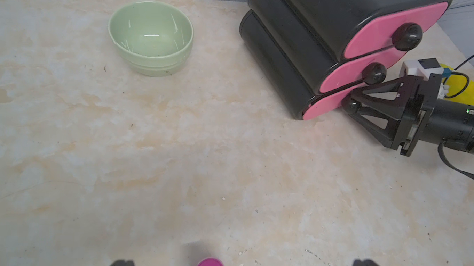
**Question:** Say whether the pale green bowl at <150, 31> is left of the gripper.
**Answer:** yes

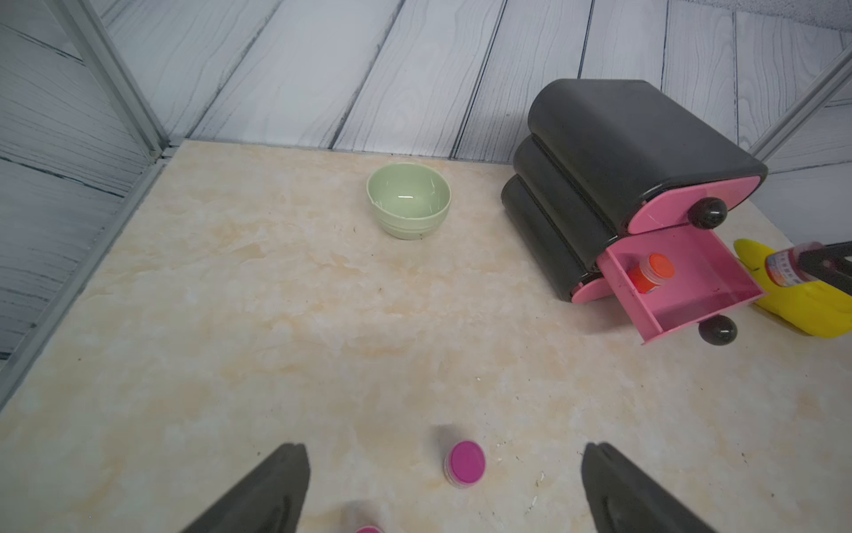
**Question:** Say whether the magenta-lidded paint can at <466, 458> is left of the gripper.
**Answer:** no

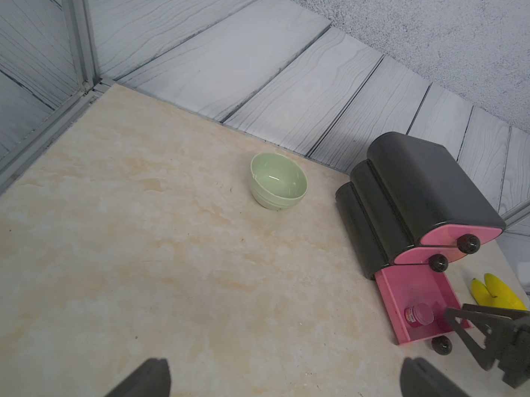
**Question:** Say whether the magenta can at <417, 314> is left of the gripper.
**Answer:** no

